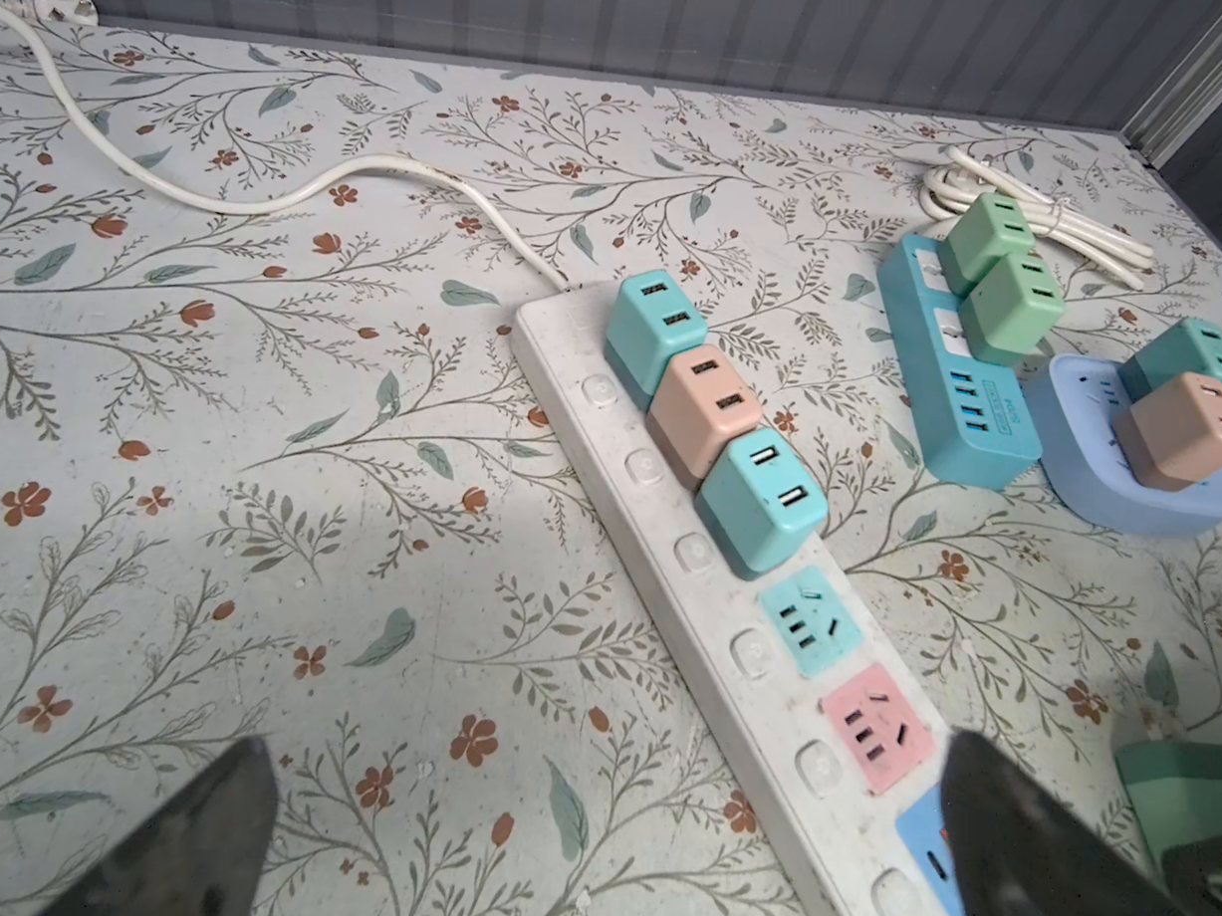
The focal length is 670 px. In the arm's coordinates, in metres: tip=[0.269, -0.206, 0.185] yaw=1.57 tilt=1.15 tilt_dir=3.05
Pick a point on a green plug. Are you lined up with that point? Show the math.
Green plug: at (1186, 792)
Where the gripper would land if lowered straight down: (497, 893)
Offset right in the picture ≈ 0.293 m
Offset up in the picture ≈ 0.035 m
Picture right, in the arm's axes = (cos(yaw), sin(yaw)) = (cos(1.57), sin(1.57)) = (0.001, 1.000)
Picture up, in the arm's axes = (-sin(yaw), cos(yaw)) = (-1.000, 0.001)
Move = offset right * picture right + offset up * picture up = 0.293 * (0.001, 1.000) + 0.035 * (-1.000, 0.001) = (-0.035, 0.293) m
New position = tip + move = (0.269, -0.206) + (-0.035, 0.293) = (0.234, 0.087) m
Length of the move = sqrt((-0.035)^2 + 0.293^2) = 0.295 m
Lined up (within 0.02 m)? 0.295 >= 0.02, so no
